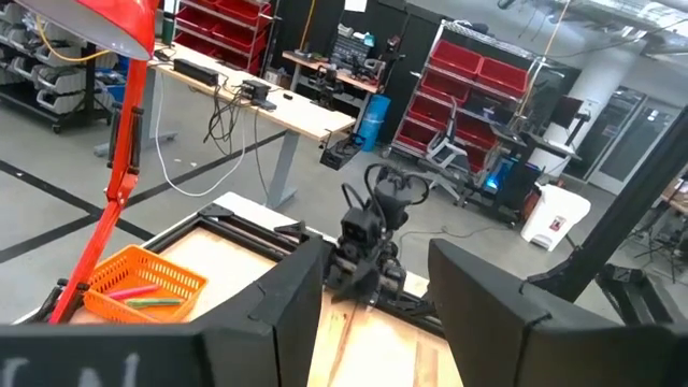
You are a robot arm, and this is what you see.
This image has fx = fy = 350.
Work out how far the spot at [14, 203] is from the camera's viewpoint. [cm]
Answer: The spot at [14, 203] sits about 183.1 centimeters away.
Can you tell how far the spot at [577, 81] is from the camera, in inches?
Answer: 177.0 inches.
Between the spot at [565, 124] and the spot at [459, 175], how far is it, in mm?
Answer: It comes to 1260 millimeters.
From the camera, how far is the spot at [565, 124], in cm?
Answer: The camera is 380.3 centimeters from the spot at [565, 124].
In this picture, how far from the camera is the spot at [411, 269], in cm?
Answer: It's about 262.3 centimeters away.
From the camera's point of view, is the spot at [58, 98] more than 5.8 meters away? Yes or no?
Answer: no
